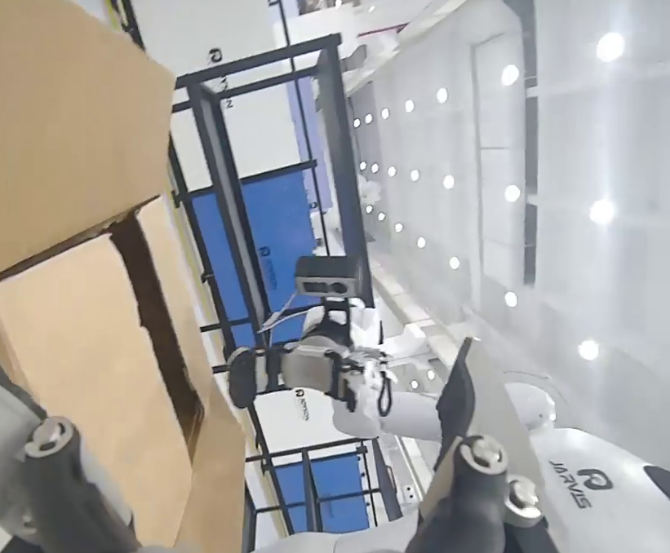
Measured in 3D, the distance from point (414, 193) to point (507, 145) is 201 centimeters.
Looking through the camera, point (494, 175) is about 603 centimeters away.
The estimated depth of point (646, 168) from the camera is 427 centimeters.
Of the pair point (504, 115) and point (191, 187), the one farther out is point (504, 115).
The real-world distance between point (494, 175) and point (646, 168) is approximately 197 centimeters.
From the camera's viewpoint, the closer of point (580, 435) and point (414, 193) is point (580, 435).
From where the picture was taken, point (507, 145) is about 575 centimeters away.
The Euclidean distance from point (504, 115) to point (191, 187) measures 446 centimeters.
